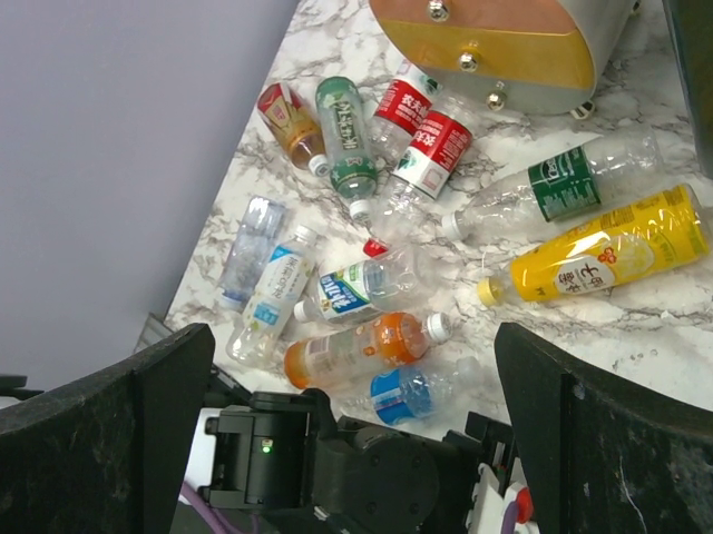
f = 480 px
Q1. Which way, left or right in the camera's view, would the yellow bottle @ (646, 238) move if kicked on the side turned toward the orange bottle @ (348, 355)?
A1. right

Q2. If a person looks straight into the lens, is the yellow bottle @ (646, 238) on their right side relative to the orange bottle @ (348, 355)?
A2. no

Q3. After giving the photo a quarter turn to the left, is the gripper above or below the green label @ (562, 177)?
A3. below

Q4. If this image loads line by line from the top down, which of the green label @ (562, 177) or the orange bottle @ (348, 355) appears on screen first?
A4. the green label

